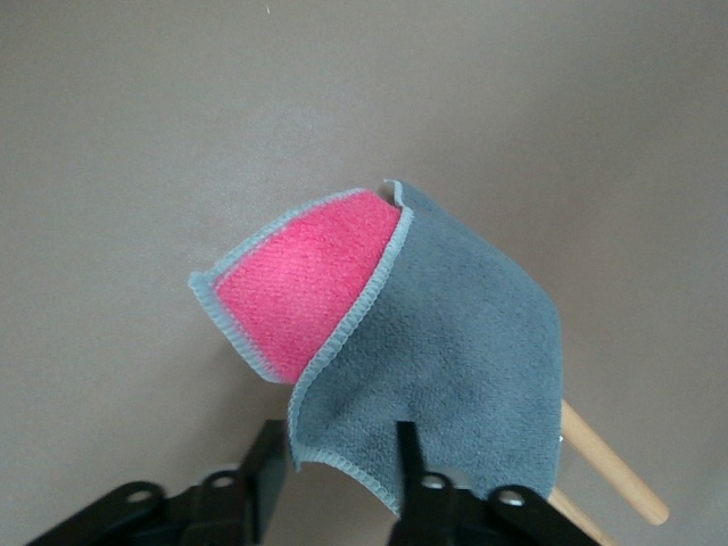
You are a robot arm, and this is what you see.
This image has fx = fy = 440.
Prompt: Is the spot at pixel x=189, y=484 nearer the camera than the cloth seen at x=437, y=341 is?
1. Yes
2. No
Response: 2

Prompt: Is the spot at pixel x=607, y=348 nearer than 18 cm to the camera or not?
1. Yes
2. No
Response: 2

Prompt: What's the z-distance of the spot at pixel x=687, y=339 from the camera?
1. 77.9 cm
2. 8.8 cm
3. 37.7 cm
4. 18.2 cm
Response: 3

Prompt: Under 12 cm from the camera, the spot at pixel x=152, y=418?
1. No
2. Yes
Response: 1

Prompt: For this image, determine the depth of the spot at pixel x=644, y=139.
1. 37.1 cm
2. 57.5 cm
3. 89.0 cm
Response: 1

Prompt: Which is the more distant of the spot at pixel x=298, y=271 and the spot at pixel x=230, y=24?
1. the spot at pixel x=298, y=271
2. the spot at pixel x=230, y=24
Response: 2

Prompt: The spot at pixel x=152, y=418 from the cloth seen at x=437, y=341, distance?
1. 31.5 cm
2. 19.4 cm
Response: 2

